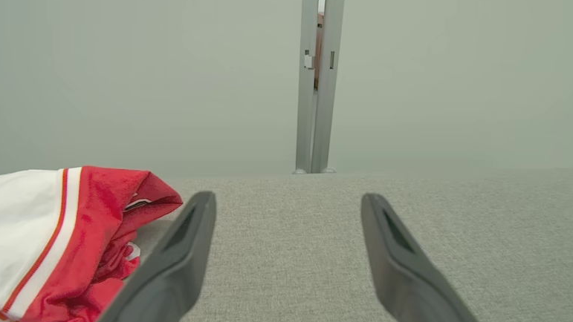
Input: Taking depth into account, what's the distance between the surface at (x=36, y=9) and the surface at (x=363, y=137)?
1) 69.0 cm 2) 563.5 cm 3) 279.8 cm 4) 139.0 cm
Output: 1
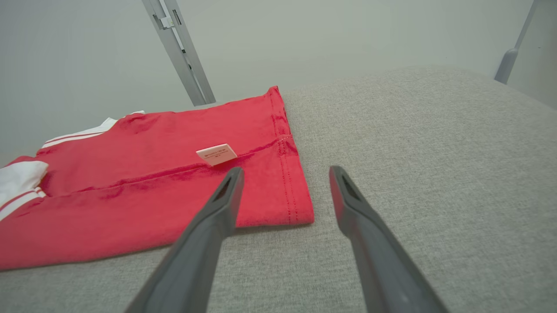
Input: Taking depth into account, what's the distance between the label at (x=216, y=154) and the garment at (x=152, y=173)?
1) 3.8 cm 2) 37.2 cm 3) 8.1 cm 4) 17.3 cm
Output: 3
